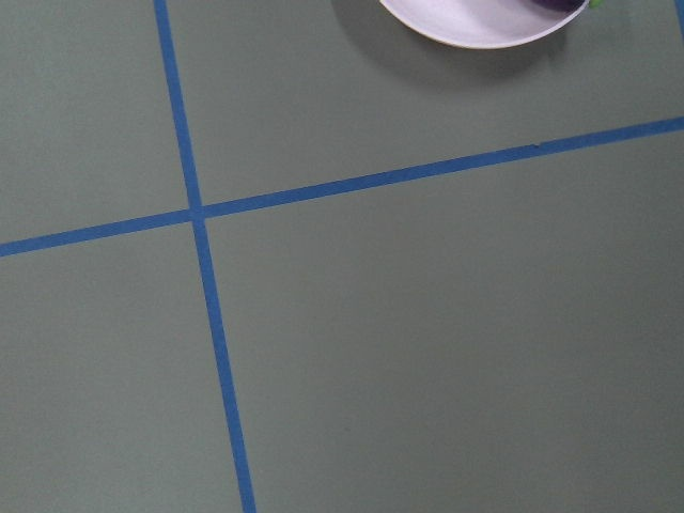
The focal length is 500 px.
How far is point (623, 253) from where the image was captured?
37.8cm

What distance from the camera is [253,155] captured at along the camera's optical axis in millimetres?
388

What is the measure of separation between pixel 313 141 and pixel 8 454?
340mm

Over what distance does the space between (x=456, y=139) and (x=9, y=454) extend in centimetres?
42.5

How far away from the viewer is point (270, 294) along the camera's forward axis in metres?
0.38

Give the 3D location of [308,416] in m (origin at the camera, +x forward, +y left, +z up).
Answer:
(0.379, 0.026, -0.120)

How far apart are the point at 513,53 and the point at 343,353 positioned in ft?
0.88

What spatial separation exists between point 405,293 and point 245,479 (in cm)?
18.7

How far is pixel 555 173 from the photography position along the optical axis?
382 mm

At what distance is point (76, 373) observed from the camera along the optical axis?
0.38m

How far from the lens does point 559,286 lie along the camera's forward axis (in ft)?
1.24

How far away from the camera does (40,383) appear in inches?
15.13

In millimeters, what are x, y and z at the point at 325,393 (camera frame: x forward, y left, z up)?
(379, 13, -103)

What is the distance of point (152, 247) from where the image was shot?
0.39 meters

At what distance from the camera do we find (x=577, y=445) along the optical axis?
0.37 m

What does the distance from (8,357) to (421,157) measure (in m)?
0.36

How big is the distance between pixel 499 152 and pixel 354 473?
0.27 m

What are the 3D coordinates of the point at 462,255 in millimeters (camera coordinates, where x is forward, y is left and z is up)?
(381, -92, 2)
